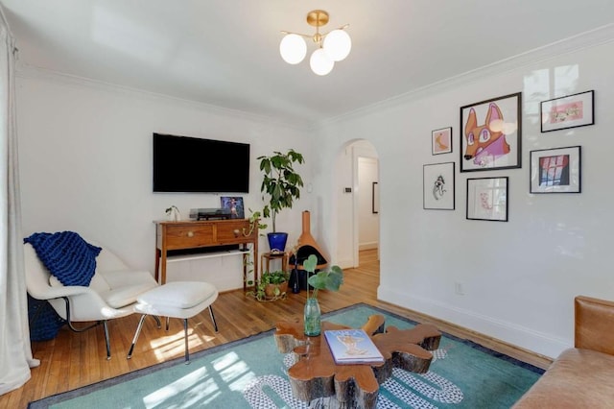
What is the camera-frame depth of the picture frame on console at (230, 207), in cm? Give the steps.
Opposite edges: (220, 207), (244, 207)
Physical size across the line of sight: about 31.1 cm
Size in pixels = 244 - 220 = 24 px
Focal length: about 310 px
Depth = focal length * physical size / size in pixels = 310 * 31.1 / 24 = 401.7 cm
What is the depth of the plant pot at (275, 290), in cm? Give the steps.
Opposite edges: (264, 290), (287, 290)
Physical size across the line of sight: about 27.5 cm
Size in pixels = 287 - 264 = 23 px
Depth = focal length * physical size / size in pixels = 310 * 27.5 / 23 = 370.7 cm
